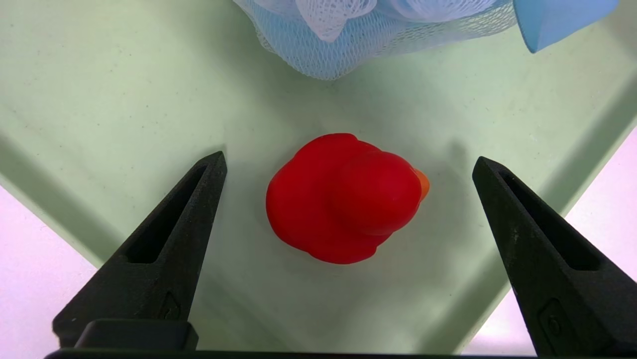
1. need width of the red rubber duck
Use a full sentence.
The red rubber duck is approximately 4.5 cm in width.
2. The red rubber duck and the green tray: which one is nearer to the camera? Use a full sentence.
Between the red rubber duck and the green tray, the one closer to the camera is the red rubber duck.
